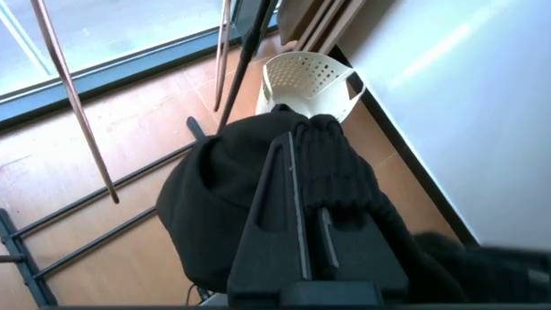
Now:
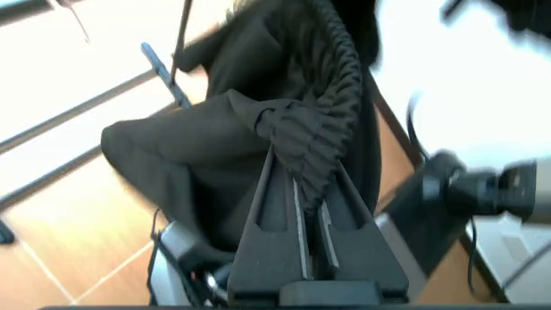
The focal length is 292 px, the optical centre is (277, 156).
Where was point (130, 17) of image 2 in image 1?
[181, 96]
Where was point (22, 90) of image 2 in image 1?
[84, 163]
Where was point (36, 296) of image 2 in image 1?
out of view
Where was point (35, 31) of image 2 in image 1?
[101, 112]
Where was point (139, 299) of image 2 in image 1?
out of view
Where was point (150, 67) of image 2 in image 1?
[193, 141]
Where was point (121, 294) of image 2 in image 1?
out of view
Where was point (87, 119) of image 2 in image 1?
[134, 189]
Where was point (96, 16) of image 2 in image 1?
[152, 97]
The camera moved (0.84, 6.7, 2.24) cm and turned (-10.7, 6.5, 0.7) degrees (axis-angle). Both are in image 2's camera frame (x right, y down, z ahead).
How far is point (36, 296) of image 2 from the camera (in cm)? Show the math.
In image 1: out of view, so can't triangulate
Estimated depth ≈ 95.5 cm
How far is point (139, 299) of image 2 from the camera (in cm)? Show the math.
In image 1: out of view, so can't triangulate
Estimated depth ≈ 106.2 cm
